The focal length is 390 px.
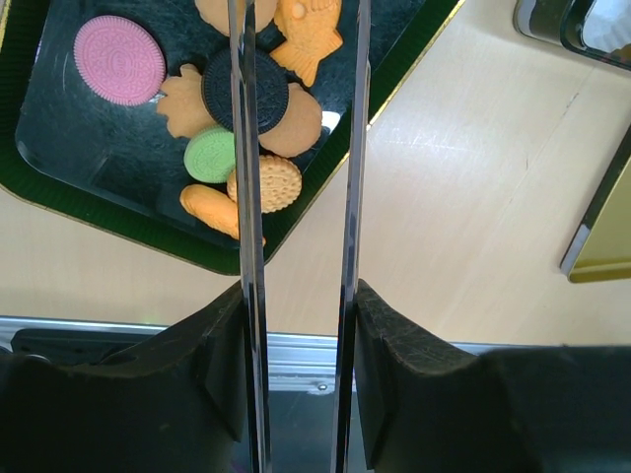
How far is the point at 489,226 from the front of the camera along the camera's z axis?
33.0cm

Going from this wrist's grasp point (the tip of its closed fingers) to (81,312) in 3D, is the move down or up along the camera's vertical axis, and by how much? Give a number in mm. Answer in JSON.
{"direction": "down", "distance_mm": 43}

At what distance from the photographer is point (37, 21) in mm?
191

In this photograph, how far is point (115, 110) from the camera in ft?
0.74

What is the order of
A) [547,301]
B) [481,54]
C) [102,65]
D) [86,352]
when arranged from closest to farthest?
[102,65] → [481,54] → [86,352] → [547,301]

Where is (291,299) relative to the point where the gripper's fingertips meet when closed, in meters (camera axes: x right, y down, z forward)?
(-0.018, 0.035, 0.195)

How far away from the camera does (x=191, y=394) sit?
0.07m

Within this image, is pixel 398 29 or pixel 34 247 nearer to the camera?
pixel 398 29

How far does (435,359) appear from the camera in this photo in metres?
0.07

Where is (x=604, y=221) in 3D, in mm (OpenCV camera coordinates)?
(259, -19, 345)

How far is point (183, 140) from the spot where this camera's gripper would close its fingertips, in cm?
14.5

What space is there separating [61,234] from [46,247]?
0.71 inches

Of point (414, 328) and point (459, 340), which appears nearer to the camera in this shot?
point (414, 328)

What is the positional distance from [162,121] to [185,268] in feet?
0.40

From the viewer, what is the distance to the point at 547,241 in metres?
0.35

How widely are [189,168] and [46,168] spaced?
0.09 metres

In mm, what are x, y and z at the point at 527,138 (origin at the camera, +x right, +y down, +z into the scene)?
(155, -77, 283)

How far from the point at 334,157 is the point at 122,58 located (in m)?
0.13

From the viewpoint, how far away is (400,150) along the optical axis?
0.27m

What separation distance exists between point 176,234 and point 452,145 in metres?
0.21

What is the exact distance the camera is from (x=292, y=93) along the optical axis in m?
0.22

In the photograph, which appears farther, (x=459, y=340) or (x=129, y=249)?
(x=459, y=340)

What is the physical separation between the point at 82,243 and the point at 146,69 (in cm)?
14.2

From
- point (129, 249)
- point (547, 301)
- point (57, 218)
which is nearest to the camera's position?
point (57, 218)

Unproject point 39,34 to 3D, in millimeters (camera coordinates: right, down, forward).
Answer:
(-144, -107, 197)

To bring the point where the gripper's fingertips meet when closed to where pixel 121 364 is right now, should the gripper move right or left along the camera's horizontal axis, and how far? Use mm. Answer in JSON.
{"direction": "left", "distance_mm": 28}

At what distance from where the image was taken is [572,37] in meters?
0.19
